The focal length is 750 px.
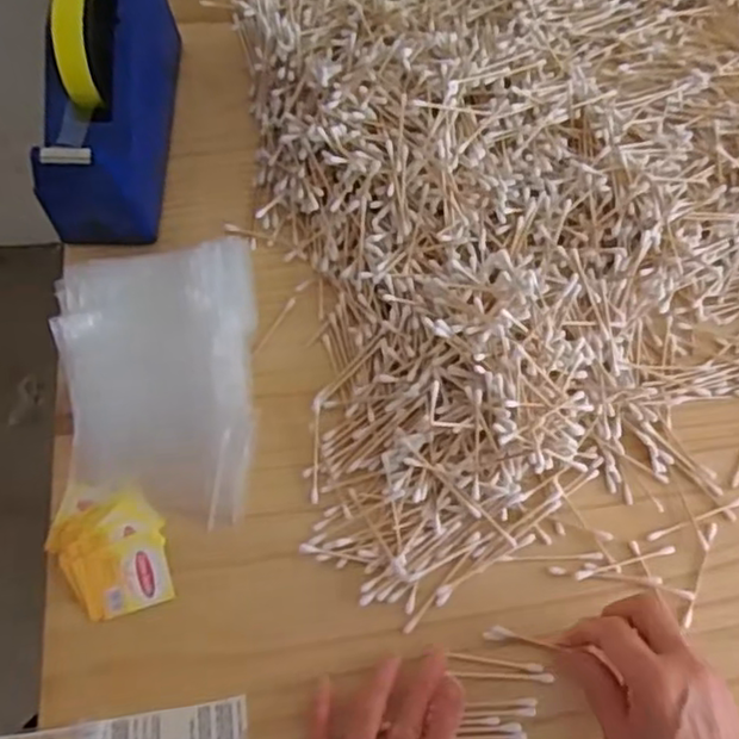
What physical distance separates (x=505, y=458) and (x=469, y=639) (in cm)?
11.4

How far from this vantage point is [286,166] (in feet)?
1.858

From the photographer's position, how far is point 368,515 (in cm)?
49.0

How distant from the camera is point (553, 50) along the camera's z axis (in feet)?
1.977

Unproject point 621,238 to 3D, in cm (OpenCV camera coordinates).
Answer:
(18.6, -9.6, 54.1)

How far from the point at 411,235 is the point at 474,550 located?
222 mm

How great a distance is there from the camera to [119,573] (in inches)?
18.82

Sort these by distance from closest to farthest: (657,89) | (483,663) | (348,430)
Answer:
(483,663) → (348,430) → (657,89)

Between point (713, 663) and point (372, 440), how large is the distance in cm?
25.3

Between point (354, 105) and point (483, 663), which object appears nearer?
point (483, 663)

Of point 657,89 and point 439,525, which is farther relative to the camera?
point 657,89

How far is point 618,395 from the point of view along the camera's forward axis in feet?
1.653

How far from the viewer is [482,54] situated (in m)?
0.574

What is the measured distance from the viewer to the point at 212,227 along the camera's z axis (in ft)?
1.931

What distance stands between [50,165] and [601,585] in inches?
17.23

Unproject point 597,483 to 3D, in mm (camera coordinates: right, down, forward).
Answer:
(154, 76, 500)

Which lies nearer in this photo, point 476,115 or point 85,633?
point 85,633

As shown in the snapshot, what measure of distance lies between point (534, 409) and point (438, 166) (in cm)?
18.9

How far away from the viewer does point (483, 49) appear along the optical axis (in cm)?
57.7

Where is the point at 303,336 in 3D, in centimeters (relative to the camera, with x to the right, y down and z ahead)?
(-4.6, -2.4, 53.8)

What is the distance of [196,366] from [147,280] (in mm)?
68

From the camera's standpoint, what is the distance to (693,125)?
59.2 centimetres

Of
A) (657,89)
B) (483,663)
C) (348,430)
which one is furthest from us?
(657,89)
